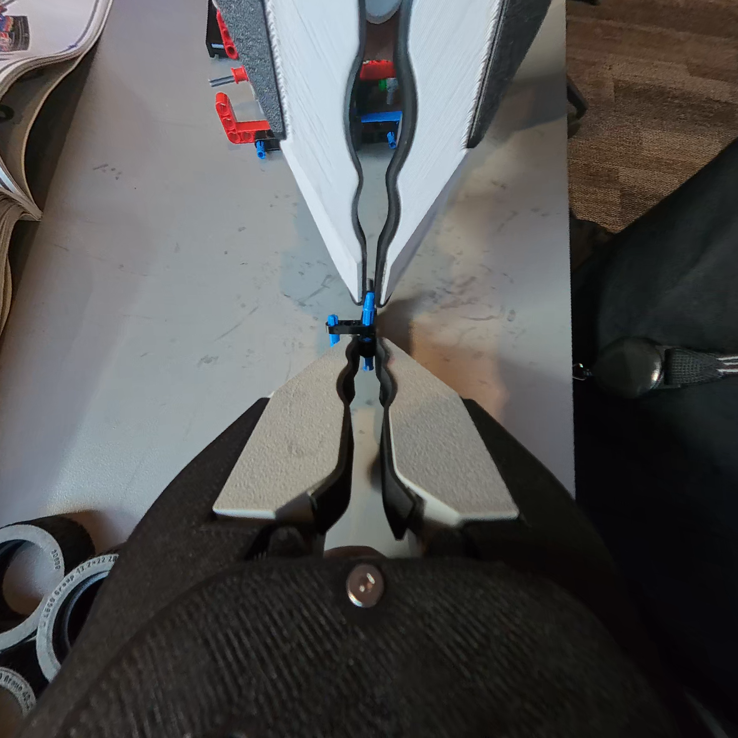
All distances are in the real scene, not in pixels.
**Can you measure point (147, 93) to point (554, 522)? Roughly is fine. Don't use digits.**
Thirty-one centimetres

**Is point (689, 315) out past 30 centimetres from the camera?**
Nope

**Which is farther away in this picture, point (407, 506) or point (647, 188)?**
Point (647, 188)

